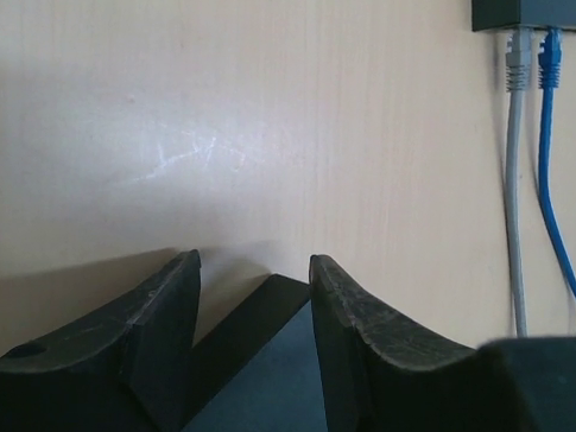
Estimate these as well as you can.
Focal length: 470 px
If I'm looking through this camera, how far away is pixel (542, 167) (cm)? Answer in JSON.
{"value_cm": 30.6}
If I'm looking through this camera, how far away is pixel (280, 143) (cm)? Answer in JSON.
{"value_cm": 16.7}
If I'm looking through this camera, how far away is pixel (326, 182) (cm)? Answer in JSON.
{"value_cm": 18.5}
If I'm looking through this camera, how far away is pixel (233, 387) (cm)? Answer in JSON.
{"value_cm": 13.2}
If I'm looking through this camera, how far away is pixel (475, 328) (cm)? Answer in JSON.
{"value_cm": 28.4}
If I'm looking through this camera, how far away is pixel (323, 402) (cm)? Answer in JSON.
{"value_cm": 10.3}
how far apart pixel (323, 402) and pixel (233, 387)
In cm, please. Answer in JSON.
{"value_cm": 3.8}
